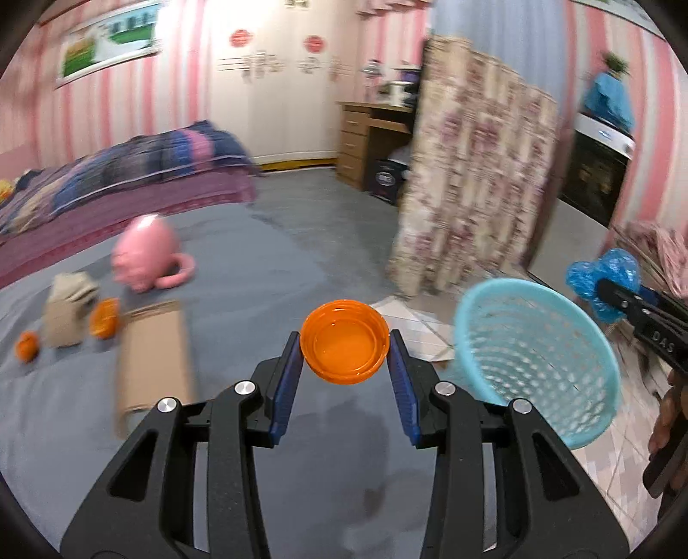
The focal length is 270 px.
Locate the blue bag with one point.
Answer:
(621, 270)

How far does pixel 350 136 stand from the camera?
201.8 centimetres

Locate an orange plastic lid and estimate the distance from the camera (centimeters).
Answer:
(344, 339), 11.6 centimeters

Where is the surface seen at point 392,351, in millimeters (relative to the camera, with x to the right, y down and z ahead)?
(20, 33, 106)

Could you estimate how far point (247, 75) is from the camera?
1803mm

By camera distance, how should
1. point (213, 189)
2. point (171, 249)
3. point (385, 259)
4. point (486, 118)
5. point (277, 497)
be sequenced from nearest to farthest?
point (277, 497) → point (171, 249) → point (486, 118) → point (213, 189) → point (385, 259)

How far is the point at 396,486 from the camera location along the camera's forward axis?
0.431 feet

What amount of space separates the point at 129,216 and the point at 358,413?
1.191m

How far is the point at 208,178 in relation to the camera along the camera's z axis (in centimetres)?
98.3

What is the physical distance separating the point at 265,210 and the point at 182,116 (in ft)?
5.945

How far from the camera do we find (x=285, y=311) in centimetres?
25.2

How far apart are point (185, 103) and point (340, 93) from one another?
1697mm

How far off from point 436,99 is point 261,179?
1.960m

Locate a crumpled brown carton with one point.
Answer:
(69, 309)

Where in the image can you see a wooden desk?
(365, 142)

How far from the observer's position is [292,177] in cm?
231.8

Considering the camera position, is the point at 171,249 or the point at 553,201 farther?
the point at 553,201

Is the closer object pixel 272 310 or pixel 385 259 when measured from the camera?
pixel 272 310

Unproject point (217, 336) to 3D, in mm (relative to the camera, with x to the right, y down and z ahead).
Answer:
(-114, 57, 217)

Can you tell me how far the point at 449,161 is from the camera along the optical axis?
2.329ft

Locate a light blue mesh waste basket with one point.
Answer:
(537, 357)

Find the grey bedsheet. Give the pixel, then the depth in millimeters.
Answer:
[241, 266], 304 millimeters

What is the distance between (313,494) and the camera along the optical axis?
124 mm
